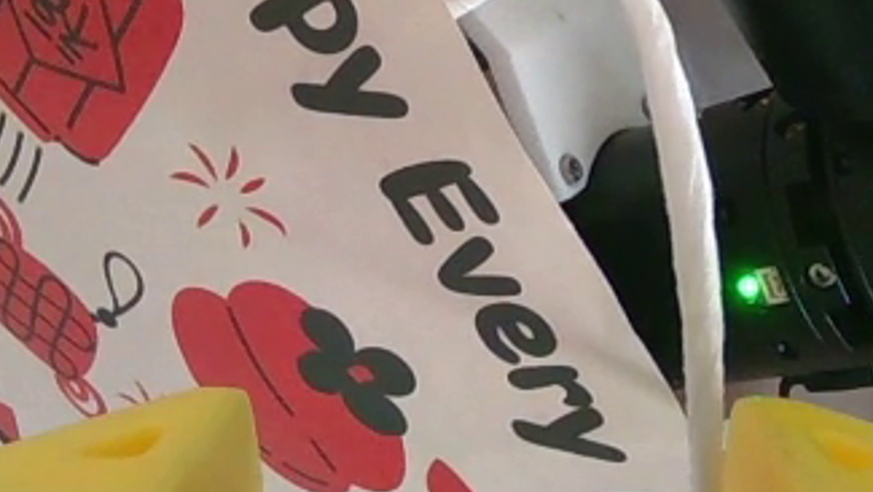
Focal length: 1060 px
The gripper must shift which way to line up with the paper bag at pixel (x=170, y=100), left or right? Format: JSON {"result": "left"}
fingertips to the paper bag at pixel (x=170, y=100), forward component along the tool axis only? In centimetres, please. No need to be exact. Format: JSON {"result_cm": 8}
